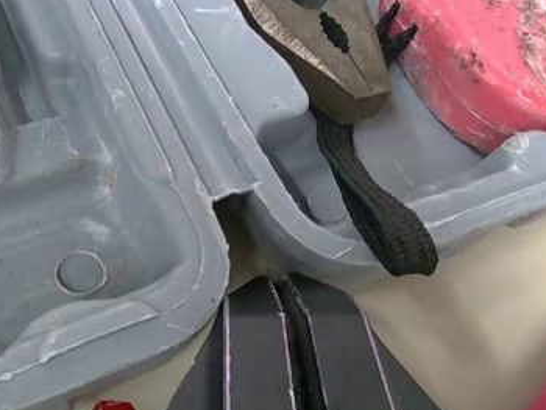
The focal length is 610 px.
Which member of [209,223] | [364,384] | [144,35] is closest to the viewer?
[364,384]

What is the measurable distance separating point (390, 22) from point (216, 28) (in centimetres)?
4.1

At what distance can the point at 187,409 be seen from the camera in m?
0.064

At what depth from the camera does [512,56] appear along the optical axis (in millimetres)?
122

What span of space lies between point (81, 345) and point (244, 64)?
2.34 inches

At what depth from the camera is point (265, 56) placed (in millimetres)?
113

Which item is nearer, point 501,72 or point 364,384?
point 364,384

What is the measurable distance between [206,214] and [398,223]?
0.090 ft

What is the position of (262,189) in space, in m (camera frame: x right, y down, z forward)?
(-0.002, -0.002, 0.095)

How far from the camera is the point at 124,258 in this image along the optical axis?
9.8 centimetres

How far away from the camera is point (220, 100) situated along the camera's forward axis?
0.103 meters

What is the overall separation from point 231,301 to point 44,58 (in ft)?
0.185

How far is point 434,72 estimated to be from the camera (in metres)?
0.129

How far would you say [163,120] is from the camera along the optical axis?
9.8 cm

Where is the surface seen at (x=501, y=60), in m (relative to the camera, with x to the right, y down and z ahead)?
(0.042, -0.027, 0.121)

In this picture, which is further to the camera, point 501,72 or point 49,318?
point 501,72

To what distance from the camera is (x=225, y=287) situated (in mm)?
82

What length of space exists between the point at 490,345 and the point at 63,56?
0.312ft

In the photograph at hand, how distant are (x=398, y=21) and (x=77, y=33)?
0.221 feet

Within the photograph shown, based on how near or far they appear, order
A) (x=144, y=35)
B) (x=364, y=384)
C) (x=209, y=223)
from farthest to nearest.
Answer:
(x=144, y=35) > (x=209, y=223) > (x=364, y=384)

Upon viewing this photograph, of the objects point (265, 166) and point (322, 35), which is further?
point (322, 35)

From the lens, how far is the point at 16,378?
0.069 metres

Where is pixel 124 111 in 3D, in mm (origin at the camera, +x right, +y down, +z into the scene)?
(-23, -15, 96)
